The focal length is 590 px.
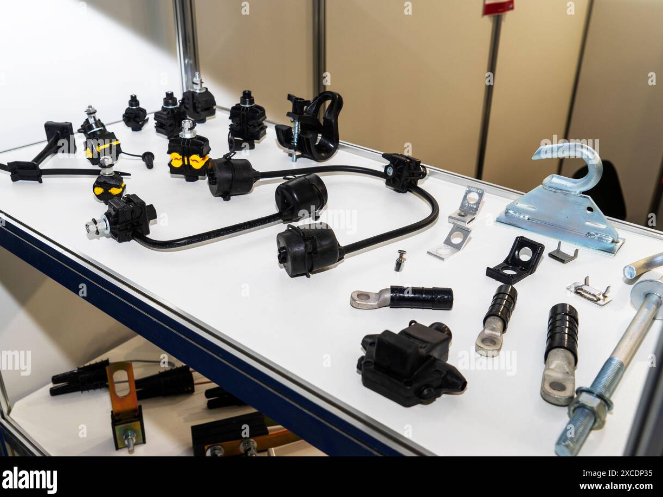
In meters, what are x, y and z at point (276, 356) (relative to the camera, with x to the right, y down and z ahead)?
(-0.06, 0.12, 0.64)

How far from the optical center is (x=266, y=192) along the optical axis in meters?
1.04

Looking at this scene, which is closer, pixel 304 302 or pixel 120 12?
pixel 304 302

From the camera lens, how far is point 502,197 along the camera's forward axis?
3.33ft

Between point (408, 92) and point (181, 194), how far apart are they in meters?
1.35

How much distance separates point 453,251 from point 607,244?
0.22 metres

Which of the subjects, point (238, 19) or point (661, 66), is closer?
point (238, 19)

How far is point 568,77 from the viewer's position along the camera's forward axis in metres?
3.04

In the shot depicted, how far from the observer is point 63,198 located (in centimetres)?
98

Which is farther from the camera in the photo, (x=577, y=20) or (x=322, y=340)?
(x=577, y=20)

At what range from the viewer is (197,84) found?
1.32m

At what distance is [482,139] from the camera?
2.63 m

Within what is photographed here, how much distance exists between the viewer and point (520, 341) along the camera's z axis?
67 cm

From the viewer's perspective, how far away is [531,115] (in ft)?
9.50

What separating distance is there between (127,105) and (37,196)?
516 mm

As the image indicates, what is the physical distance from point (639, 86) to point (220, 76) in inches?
87.7

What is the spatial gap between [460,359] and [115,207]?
512 millimetres

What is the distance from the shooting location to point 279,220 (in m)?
0.92

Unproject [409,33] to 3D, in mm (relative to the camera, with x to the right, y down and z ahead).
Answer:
(271, -752, 2049)

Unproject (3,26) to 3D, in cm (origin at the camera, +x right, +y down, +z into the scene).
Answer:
(-65, -44, 116)

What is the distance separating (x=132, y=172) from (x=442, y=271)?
2.02 ft
